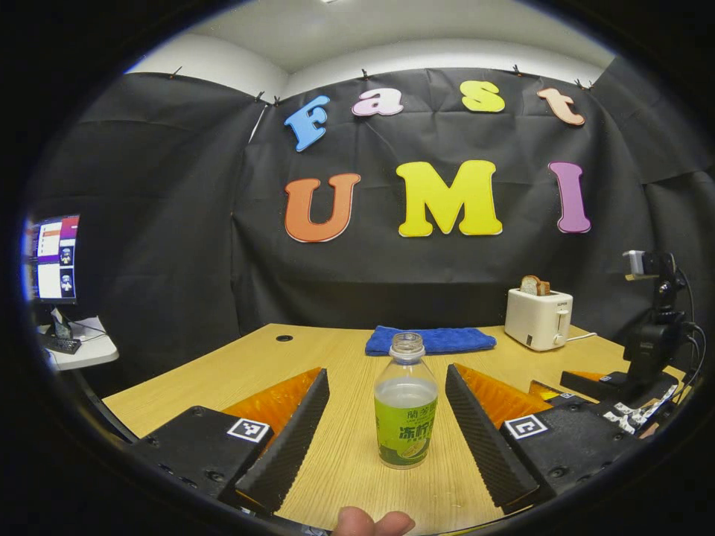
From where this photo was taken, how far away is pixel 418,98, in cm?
about 74.3 cm
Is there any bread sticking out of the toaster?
Yes, there is
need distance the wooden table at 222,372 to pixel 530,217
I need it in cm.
about 98.0 cm
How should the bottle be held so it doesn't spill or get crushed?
Upright, with a gentle grip
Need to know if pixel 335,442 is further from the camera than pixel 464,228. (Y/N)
N
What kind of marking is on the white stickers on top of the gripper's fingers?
They carry black-and-white square patterns, like small coded tags.
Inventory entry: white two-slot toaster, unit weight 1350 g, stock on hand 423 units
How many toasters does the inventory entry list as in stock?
423 units
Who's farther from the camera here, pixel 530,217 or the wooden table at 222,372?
pixel 530,217
